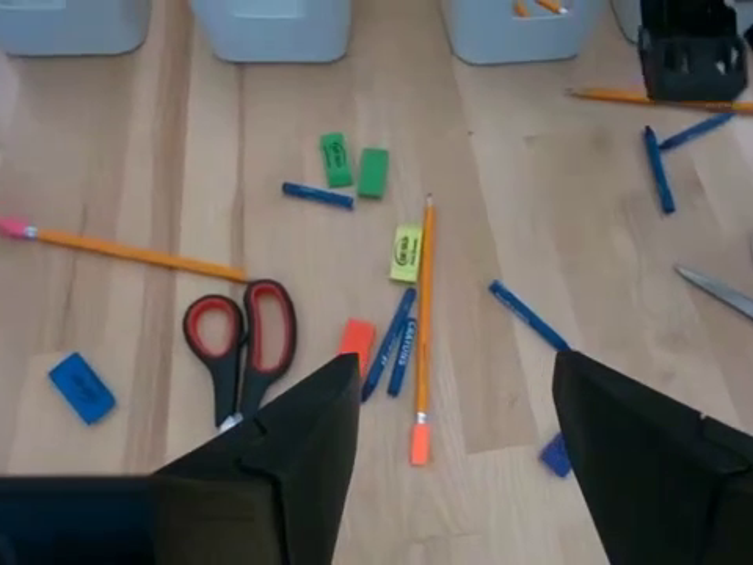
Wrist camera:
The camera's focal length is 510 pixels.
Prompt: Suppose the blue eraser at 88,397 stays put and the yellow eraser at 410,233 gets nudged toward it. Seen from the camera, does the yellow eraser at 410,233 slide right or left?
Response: left

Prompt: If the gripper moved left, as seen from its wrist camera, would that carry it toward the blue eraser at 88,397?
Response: yes

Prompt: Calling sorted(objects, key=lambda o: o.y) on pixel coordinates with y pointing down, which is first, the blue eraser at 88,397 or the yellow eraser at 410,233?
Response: the yellow eraser

